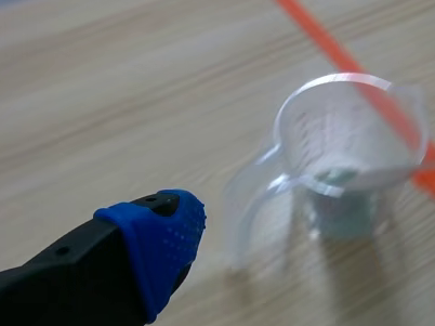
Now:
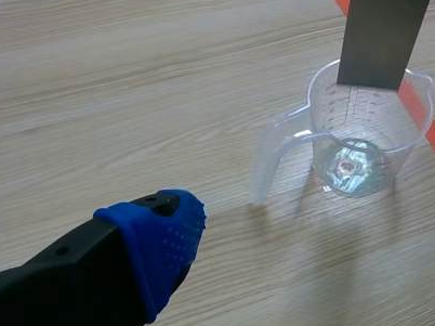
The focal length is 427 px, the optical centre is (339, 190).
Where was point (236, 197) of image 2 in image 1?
[211, 263]
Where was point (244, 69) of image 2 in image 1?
[199, 110]
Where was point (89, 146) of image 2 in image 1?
[28, 230]
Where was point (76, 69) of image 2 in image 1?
[3, 140]
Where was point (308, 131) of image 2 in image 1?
[283, 177]
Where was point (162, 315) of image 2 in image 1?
out of view
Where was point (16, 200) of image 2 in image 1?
out of view
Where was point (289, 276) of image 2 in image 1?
out of view
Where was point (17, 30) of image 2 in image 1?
out of view
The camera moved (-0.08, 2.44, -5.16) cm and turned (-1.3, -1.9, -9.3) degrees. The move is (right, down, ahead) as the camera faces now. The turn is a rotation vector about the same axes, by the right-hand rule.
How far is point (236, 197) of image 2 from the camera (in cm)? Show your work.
Match in image 1: (211, 263)
Lens distortion: small
Without the rotation = (211, 263) rotated by (1.3, 1.9, 9.3) degrees = (217, 232)
Parallax in y = 232 - 197 = 35 px
Pixels from centre = 232 - 190 = 42 px
Depth = (focal length * move down - pixels from centre * move ahead) / parallax = (427 * 2.44 - 42 * (-5.16)) / 35 = (1041.88 - (-216.72)) / 35 = 1258.6 / 35 = 36.0 cm
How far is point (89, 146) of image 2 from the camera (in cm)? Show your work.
Match in image 1: (28, 230)
Lens distortion: too large to triangulate
Estimated depth ~ 36.8 cm
